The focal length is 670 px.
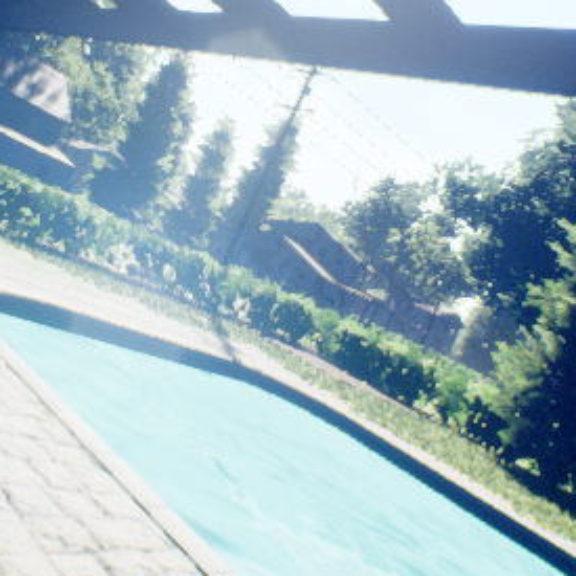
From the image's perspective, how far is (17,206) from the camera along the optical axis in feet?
61.2

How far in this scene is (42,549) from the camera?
4.34 m

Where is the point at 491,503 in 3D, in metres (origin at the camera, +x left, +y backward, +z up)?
(-3.67, -14.20, -3.91)

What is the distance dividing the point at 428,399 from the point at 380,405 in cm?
622

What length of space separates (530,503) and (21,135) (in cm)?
4788

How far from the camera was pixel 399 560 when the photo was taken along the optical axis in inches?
590

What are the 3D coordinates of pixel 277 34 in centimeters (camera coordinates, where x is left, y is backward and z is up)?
(5, -233, 92)

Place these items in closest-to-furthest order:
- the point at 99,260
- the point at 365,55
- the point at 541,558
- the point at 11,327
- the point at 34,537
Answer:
the point at 365,55, the point at 34,537, the point at 11,327, the point at 541,558, the point at 99,260

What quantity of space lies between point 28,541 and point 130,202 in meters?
48.9

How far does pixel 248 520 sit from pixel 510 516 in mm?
5443

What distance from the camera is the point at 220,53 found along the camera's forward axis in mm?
2535

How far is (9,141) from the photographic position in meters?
48.6

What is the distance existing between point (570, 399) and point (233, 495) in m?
11.2

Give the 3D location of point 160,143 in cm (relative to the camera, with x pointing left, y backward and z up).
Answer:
(1030, -5100, 1156)

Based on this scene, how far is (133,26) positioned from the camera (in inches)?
115

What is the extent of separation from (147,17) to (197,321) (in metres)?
17.4

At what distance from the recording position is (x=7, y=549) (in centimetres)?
413

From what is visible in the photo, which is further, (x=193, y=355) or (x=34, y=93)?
(x=34, y=93)

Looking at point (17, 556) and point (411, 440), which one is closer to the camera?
point (17, 556)

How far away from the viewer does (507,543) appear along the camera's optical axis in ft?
45.7

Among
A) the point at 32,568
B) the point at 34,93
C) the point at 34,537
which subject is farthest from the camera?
the point at 34,93

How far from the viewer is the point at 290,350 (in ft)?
79.1

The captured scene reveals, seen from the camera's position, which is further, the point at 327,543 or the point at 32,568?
the point at 327,543
